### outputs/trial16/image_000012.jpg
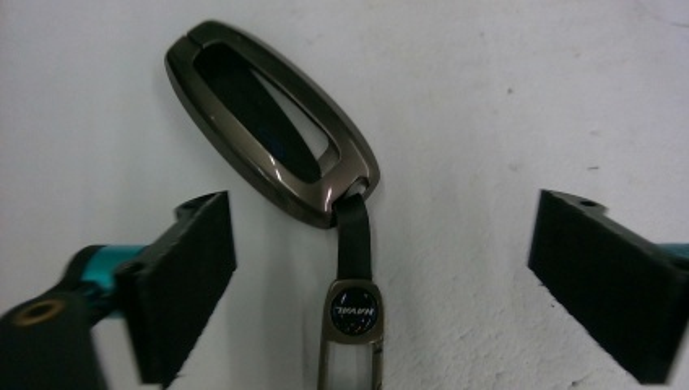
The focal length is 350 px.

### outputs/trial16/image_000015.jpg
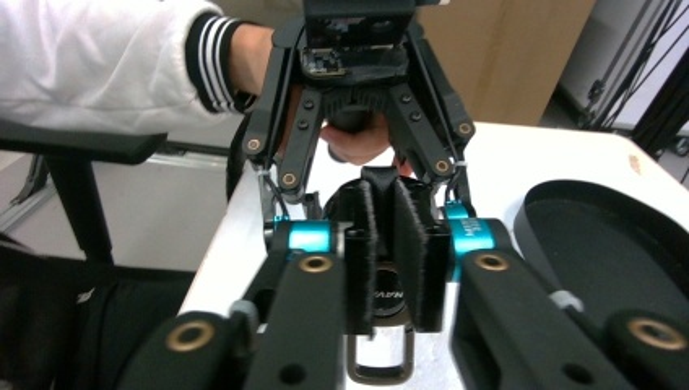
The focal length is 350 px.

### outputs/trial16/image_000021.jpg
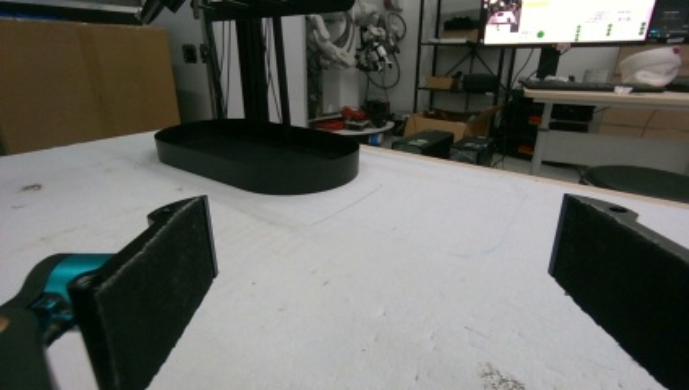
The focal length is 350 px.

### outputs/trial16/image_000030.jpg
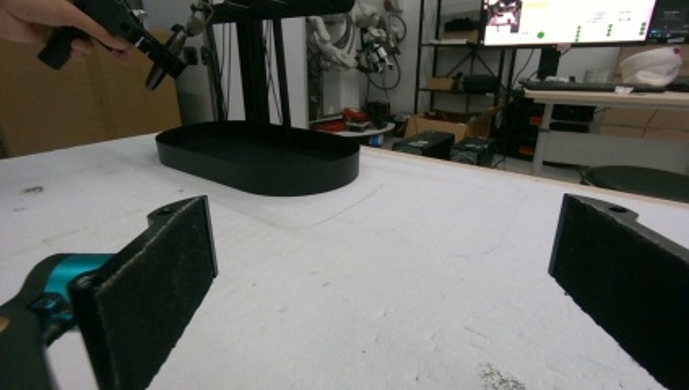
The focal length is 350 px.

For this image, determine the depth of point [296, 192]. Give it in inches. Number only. 13.7
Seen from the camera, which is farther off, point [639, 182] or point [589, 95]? point [589, 95]
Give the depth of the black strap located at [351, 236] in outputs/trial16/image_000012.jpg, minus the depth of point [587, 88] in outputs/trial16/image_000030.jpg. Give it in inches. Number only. -45.1
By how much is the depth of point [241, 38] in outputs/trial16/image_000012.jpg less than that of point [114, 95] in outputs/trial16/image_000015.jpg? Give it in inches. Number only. 6.5
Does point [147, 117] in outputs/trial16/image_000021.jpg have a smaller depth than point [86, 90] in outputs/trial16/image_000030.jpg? no
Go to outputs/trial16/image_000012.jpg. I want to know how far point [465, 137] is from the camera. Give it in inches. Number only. 5.4
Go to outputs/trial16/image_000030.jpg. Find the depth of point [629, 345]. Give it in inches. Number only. 2.9
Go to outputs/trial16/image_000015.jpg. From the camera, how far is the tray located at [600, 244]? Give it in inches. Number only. 14.0
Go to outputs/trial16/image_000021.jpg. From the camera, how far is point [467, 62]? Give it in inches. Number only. 118.6
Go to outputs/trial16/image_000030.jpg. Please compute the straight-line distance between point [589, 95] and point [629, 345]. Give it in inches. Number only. 54.4
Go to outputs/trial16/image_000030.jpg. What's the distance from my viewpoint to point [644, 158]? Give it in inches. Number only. 56.4
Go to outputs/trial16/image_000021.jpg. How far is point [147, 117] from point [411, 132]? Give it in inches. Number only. 70.7
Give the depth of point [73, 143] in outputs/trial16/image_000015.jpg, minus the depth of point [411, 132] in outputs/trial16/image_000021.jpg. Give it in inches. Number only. -90.3
